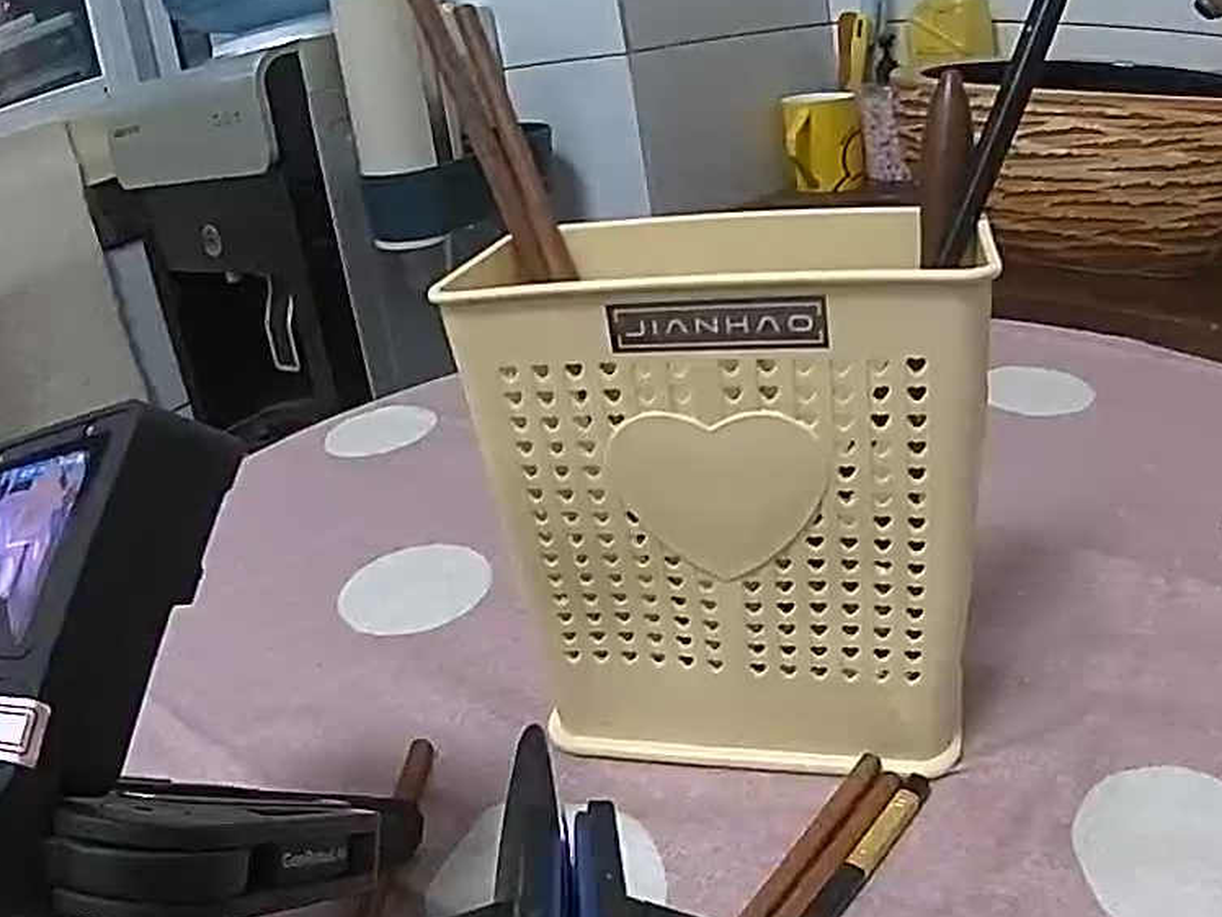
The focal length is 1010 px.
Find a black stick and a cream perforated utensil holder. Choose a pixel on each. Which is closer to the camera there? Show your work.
Black stick: at (1012, 97), depth ≈ 22.3 cm
Cream perforated utensil holder: at (734, 505), depth ≈ 25.4 cm
Comparison: 22.3 < 25.4
Answer: black stick
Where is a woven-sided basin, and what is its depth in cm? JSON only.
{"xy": [1118, 154], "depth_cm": 56.7}
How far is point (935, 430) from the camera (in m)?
0.225
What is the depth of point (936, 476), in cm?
23.2
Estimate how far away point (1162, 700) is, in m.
0.287
